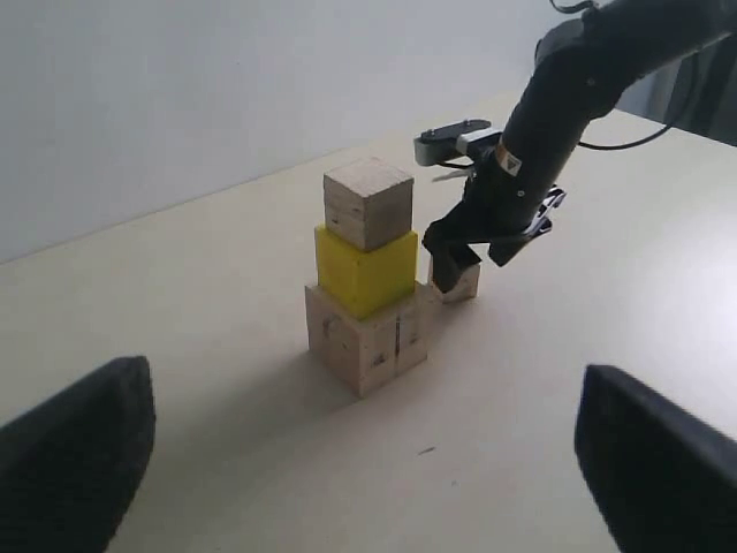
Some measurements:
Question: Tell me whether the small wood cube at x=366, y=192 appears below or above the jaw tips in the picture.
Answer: above

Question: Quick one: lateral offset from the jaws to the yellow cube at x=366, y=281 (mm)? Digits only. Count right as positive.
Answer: -1

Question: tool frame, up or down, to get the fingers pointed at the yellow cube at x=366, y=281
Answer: down

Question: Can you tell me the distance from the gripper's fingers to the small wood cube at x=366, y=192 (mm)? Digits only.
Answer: 293

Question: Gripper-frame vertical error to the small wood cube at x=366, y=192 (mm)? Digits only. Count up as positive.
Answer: -31

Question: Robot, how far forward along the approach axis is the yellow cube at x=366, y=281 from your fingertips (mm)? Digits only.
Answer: 297

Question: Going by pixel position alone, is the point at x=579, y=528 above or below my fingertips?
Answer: below

